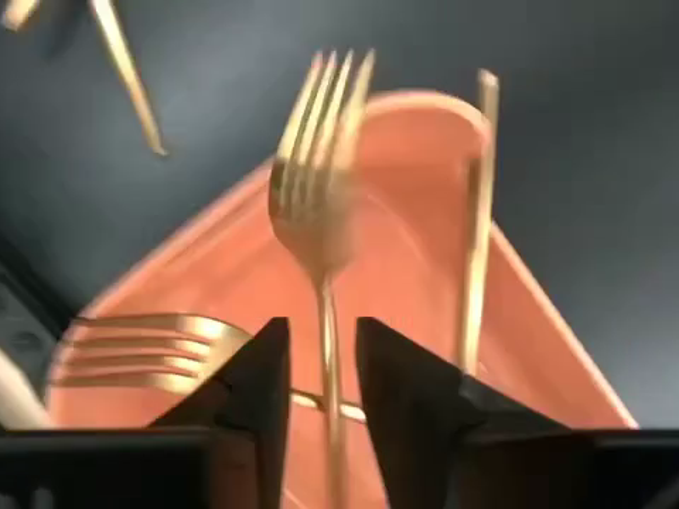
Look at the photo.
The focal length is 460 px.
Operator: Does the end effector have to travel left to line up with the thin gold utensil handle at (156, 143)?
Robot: Yes.
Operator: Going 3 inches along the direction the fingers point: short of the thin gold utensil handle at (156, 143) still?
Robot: Yes.
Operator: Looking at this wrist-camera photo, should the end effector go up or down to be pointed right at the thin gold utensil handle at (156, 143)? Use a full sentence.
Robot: To aim directly at the thin gold utensil handle at (156, 143), the end effector must shift, in its own camera frame, up.
